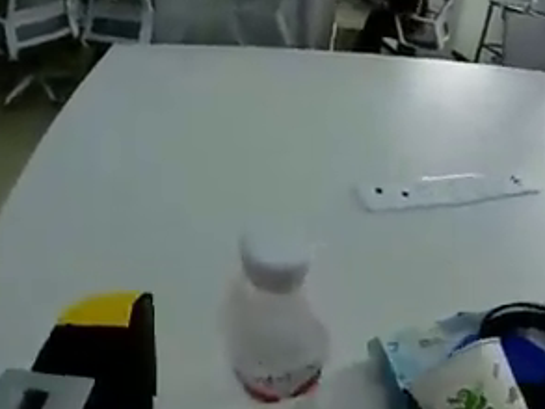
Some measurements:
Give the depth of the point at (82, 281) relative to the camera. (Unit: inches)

About 13.7 in.

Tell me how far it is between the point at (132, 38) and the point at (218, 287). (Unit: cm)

About 200.0 cm.

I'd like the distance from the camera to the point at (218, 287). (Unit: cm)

About 36.2 cm.

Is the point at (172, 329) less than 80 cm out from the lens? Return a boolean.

True

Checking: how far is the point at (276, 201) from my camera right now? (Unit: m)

About 0.465 m.

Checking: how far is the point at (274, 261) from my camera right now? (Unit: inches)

About 6.1 in.

